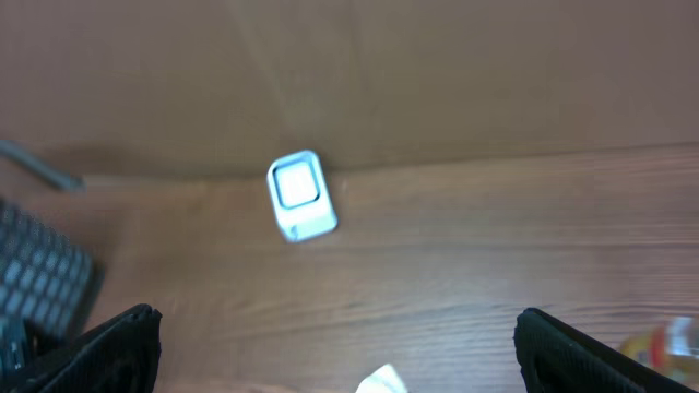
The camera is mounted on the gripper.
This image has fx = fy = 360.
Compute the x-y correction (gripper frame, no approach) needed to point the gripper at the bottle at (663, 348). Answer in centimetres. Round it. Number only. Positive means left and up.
[-31, -21]
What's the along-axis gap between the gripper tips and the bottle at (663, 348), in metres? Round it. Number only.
0.18
